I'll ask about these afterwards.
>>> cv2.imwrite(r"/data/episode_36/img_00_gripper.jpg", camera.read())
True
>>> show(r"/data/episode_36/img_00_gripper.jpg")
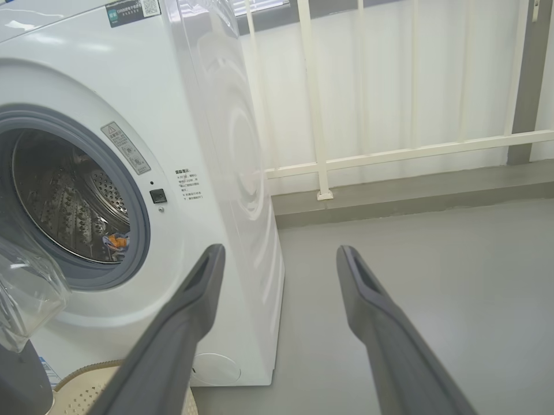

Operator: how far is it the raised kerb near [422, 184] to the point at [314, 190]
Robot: 50 cm
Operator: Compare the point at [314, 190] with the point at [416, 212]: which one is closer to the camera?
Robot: the point at [416, 212]
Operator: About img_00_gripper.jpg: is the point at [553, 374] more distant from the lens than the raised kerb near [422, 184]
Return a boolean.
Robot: false
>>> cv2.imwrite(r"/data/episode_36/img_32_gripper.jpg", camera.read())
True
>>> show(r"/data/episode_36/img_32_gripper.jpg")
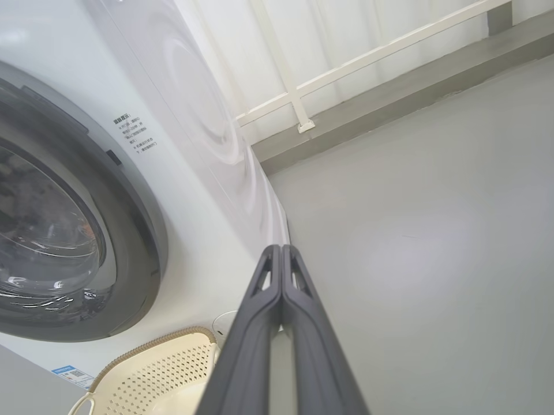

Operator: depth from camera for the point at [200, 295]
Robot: 49 cm
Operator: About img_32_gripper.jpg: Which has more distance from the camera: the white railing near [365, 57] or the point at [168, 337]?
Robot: the white railing near [365, 57]
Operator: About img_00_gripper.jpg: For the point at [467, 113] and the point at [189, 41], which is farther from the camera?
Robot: the point at [467, 113]
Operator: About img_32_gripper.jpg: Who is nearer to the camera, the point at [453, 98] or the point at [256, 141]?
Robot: the point at [453, 98]
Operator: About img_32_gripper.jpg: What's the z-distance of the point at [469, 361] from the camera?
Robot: 42 cm
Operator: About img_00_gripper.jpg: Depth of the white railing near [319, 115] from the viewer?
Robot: 126 cm
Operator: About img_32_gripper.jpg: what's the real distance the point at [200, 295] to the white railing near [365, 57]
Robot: 112 cm
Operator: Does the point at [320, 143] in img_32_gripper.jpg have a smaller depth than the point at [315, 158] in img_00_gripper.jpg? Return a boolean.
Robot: true
